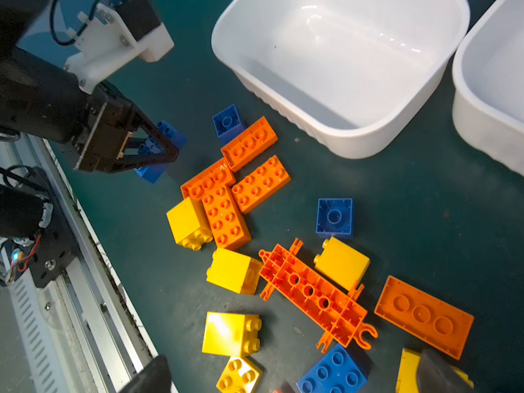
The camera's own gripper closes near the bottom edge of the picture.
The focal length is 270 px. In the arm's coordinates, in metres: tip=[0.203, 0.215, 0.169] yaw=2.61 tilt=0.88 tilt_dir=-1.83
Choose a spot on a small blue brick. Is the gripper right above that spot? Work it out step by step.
Small blue brick: pixel (333, 380)
Where the gripper would land: (337, 343)
Gap right in the image ≈ -0.006 m
Gap up in the image ≈ -0.026 m
Image right, in the arm's axes = (cos(yaw), sin(yaw)) = (cos(2.61), sin(2.61)) = (-0.862, 0.507)
Image up, in the arm's axes = (-sin(yaw), cos(yaw)) = (-0.507, -0.862)
Move = gap right * image right + gap up * image up = -0.006 * (-0.862, 0.507) + (-0.026) * (-0.507, -0.862) = (0.018, 0.019) m
New position = tip + move = (0.203, 0.215) + (0.018, 0.019) = (0.221, 0.234) m
Distance to move = sqrt(0.018^2 + 0.019^2) = 0.026 m
Lined up (within 0.02 m)? 0.026 >= 0.02, so no
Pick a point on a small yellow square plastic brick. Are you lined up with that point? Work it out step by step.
Small yellow square plastic brick: pixel (230, 330)
Where the gripper would land: (337, 343)
Gap right in the image ≈ -0.092 m
Gap up in the image ≈ 0.010 m
Image right, in the arm's axes = (cos(yaw), sin(yaw)) = (cos(2.61), sin(2.61)) = (-0.862, 0.507)
Image up, in the arm's axes = (-sin(yaw), cos(yaw)) = (-0.507, -0.862)
Move = gap right * image right + gap up * image up = -0.092 * (-0.862, 0.507) + 0.010 * (-0.507, -0.862) = (0.074, -0.055) m
New position = tip + move = (0.203, 0.215) + (0.074, -0.055) = (0.277, 0.160) m
Distance to move = sqrt(0.074^2 + (-0.055)^2) = 0.092 m
Lined up (within 0.02 m)? 0.092 >= 0.02, so no
